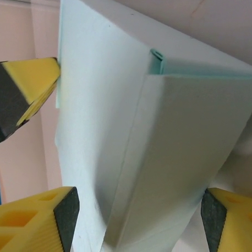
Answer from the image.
How far away is the paper box near x=143, y=142 from the hand's fingertips? In centimetres, please. Roughly is fine. Spell it out. Five centimetres.
